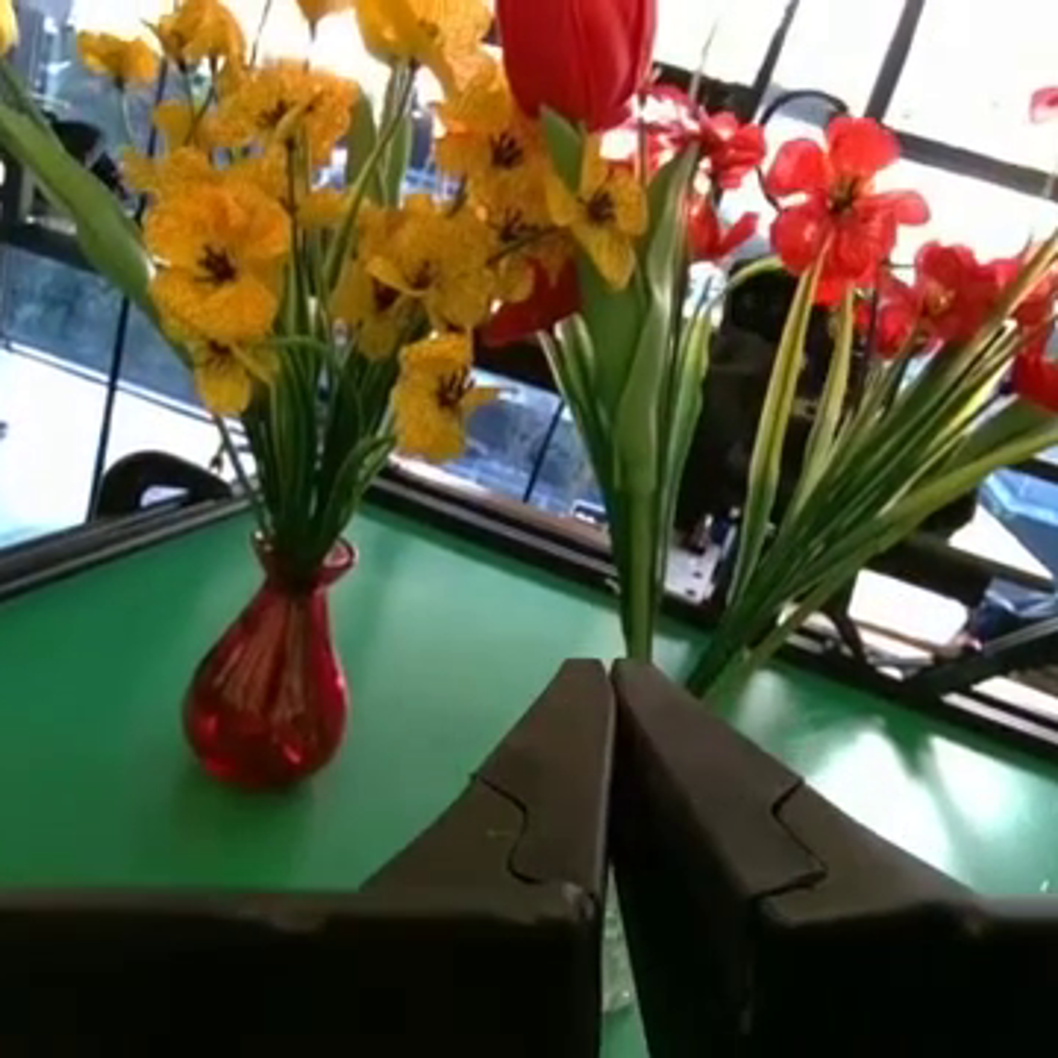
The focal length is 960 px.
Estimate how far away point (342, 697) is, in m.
0.41
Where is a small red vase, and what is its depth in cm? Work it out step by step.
Location: (268, 695)
Edges: (262, 786), (272, 551)
Apparent size = √((272 − 262)² + (786 − 551)²) = 235 px
Actual size ≈ 9.7 cm
Depth = focal length × actual size ÷ apparent size = 960 × 9.7 ÷ 235 = 39.6 cm
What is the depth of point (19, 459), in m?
3.00
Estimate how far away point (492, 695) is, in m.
0.54
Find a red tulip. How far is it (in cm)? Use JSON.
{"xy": [574, 54], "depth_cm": 23.3}
